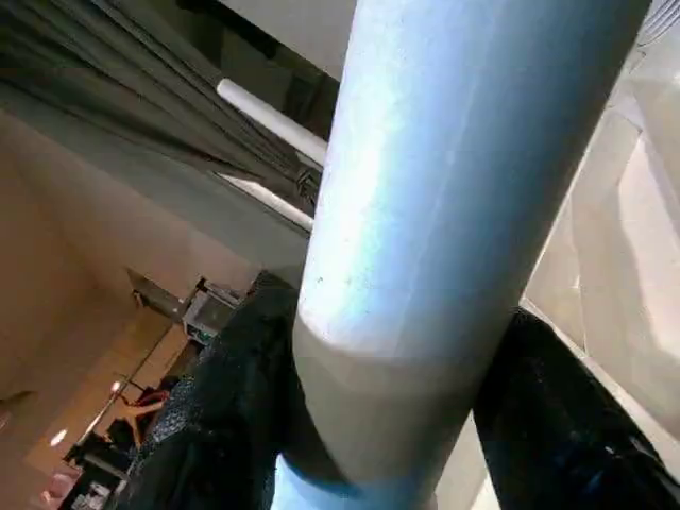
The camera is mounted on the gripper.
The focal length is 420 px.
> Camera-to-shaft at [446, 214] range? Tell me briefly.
About 5.8 centimetres.
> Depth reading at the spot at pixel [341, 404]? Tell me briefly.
About 7.1 centimetres.
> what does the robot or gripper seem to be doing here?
gripping a pale cylinder
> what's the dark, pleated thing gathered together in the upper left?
a curtain
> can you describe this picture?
a tilted close-up of a thick, pale bluish-white cylinder between two black gripper fingers, with a dark gathered curtain, a white surface and a dim, cluttered room behind it.
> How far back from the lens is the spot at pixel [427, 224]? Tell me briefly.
Approximately 5.9 centimetres.
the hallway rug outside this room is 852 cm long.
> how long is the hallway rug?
852 cm
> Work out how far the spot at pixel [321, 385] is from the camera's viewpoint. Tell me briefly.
About 7.2 centimetres.
